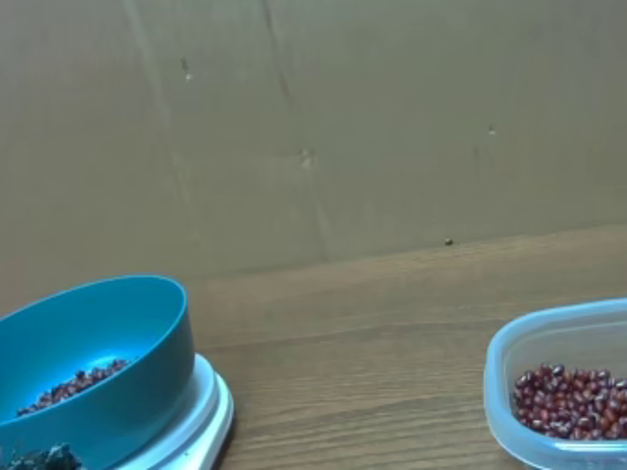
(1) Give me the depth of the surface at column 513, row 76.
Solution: Approx. 55.3 centimeters.
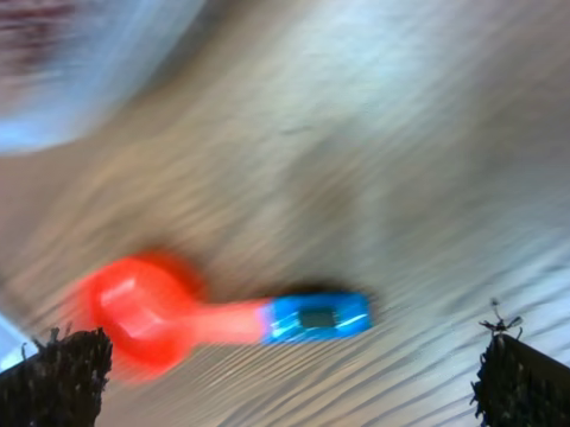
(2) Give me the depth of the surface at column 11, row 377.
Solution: Approx. 6.9 centimeters.
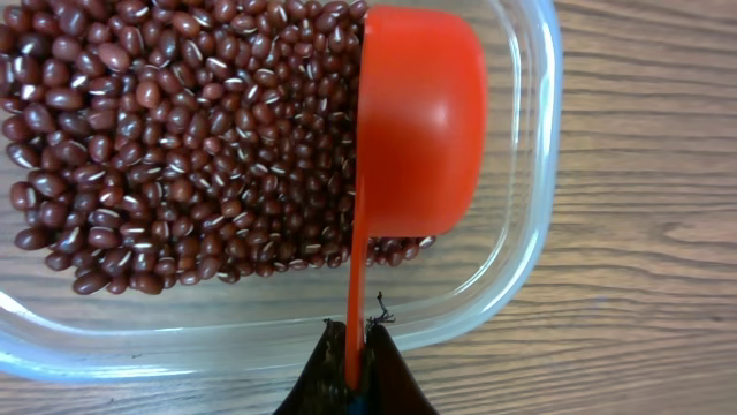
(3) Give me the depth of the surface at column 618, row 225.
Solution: Approx. 20.4 centimeters.
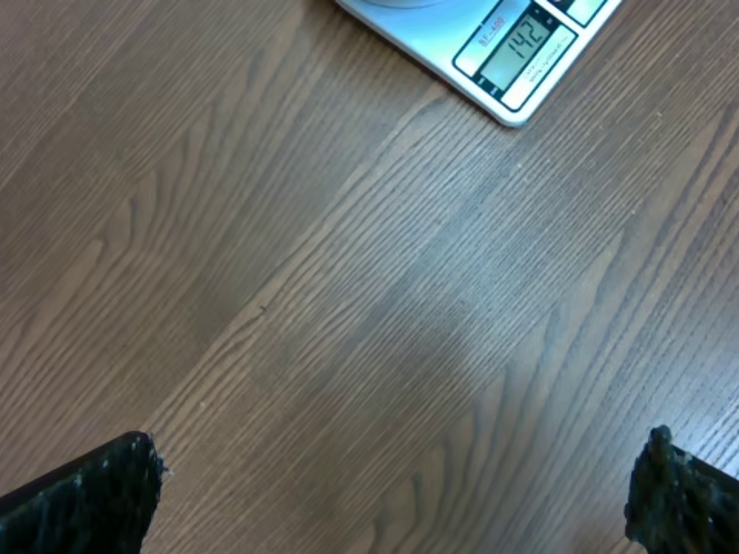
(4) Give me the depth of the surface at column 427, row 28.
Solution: Approx. 33.3 centimeters.
